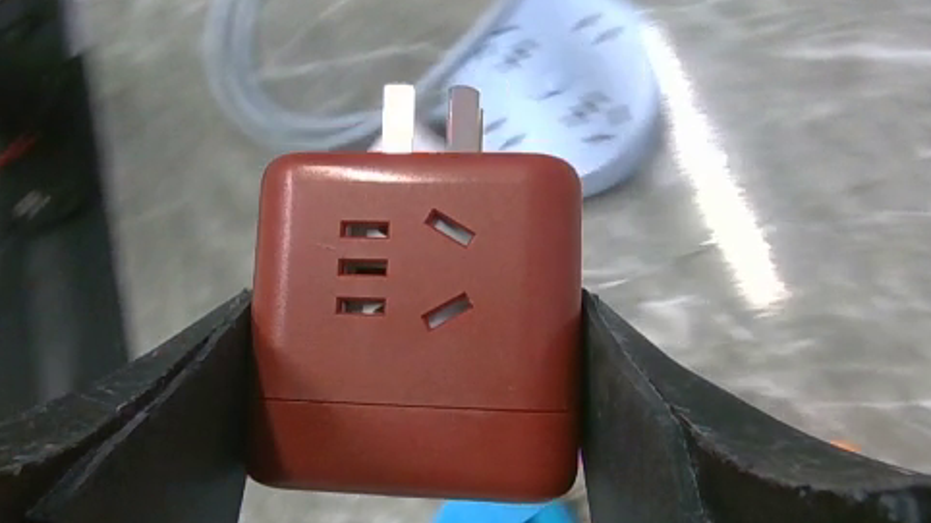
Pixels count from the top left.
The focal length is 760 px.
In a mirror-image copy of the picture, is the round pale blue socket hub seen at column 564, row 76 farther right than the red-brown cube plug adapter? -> no
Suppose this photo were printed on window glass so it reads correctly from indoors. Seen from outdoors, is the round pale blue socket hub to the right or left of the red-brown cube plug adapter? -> left
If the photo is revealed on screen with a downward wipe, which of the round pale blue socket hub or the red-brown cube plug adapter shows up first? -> the round pale blue socket hub
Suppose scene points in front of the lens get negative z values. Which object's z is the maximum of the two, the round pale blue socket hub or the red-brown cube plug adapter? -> the red-brown cube plug adapter
